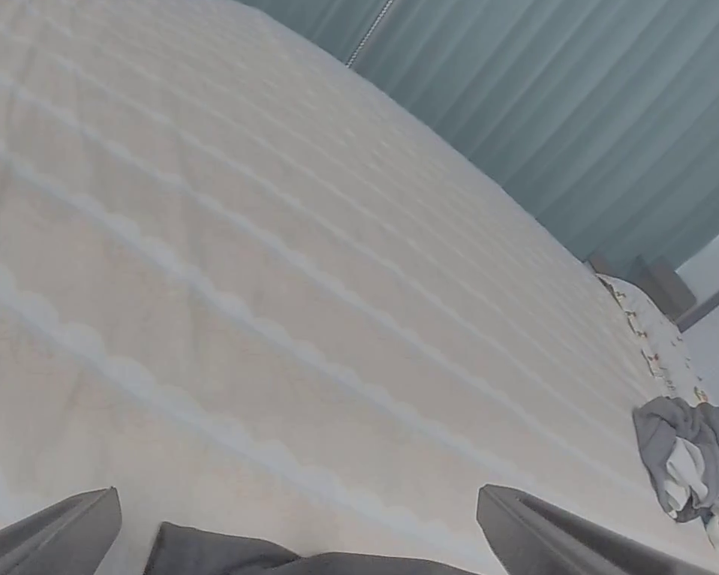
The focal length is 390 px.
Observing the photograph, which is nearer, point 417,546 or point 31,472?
point 31,472

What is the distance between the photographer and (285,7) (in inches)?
51.21

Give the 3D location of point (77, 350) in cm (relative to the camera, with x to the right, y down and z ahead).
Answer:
(-13.2, 2.9, 15.3)

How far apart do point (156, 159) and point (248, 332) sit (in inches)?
6.61

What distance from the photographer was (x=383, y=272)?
0.380 meters

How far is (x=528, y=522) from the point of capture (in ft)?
0.246

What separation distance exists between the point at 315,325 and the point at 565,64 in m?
1.571

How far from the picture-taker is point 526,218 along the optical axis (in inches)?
46.73

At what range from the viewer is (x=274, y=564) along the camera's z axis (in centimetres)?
14.2

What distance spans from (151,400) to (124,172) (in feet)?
0.581

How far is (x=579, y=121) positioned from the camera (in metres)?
1.403

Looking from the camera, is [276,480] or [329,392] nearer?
[276,480]

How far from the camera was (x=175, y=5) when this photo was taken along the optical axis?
2.007 ft

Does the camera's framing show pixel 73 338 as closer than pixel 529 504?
No

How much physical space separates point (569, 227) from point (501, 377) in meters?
1.532

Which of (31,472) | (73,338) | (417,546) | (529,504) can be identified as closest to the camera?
(529,504)

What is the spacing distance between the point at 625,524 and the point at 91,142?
2.201 ft

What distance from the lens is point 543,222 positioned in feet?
5.436

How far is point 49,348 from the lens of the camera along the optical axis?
0.472 ft

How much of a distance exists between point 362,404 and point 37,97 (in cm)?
35.4

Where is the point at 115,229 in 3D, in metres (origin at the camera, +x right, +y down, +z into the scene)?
(-0.149, -0.038, 0.211)

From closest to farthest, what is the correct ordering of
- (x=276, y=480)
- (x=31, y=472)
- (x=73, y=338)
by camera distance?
1. (x=31, y=472)
2. (x=73, y=338)
3. (x=276, y=480)

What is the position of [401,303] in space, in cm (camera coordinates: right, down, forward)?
(3.9, 1.5, 36.3)
